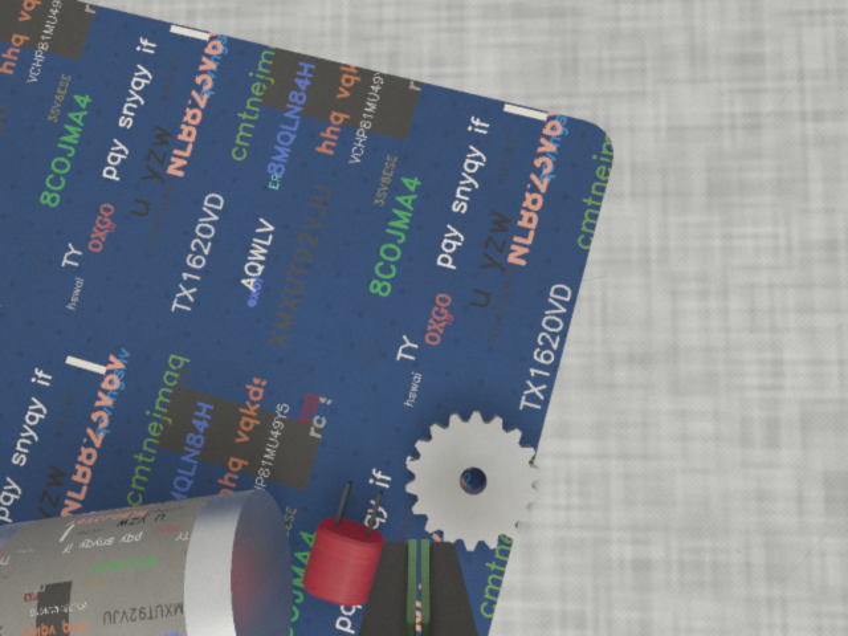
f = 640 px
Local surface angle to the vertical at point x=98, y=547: 43 deg
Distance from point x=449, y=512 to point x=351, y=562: 4.1 centimeters
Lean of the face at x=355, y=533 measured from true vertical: 1 deg
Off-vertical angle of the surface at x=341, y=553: 90 deg
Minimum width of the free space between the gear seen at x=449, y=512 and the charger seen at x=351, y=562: 0.9 centimeters
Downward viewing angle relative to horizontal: 83 deg
